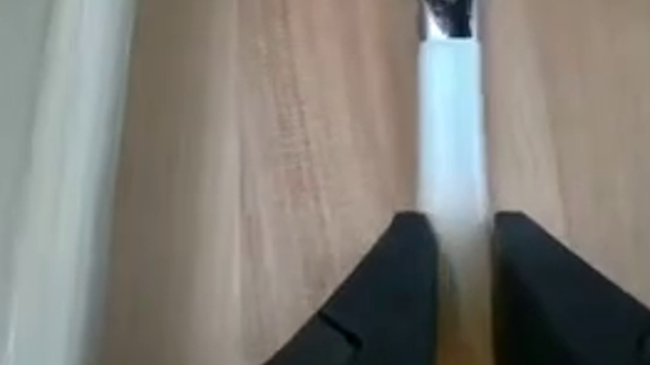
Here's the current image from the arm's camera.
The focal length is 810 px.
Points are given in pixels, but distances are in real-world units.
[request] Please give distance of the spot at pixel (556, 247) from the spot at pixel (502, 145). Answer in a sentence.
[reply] The actual distance between the spot at pixel (556, 247) and the spot at pixel (502, 145) is close to 2.4 cm.
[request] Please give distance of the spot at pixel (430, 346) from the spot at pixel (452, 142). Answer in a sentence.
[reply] The actual distance between the spot at pixel (430, 346) and the spot at pixel (452, 142) is close to 4.2 cm.
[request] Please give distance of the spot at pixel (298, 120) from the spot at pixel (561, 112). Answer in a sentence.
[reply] The actual distance between the spot at pixel (298, 120) and the spot at pixel (561, 112) is close to 3.8 cm.
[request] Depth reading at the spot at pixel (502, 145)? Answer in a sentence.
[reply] In camera coordinates, the spot at pixel (502, 145) has a depth of 11.3 cm.
